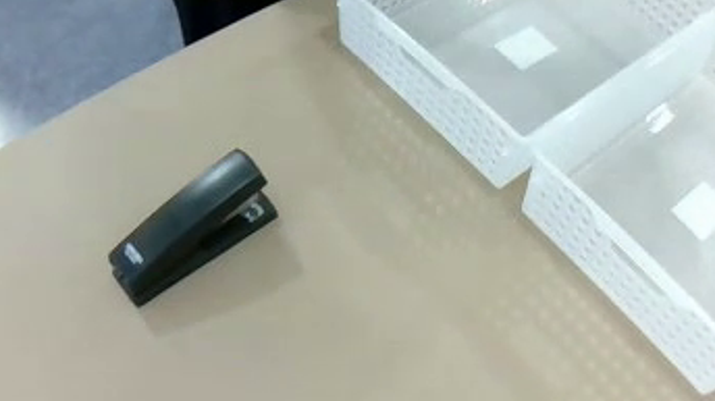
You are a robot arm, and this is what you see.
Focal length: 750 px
object length the stapler at (192,225) - 115 mm
the stapler at (192,225) range from camera - 475 mm
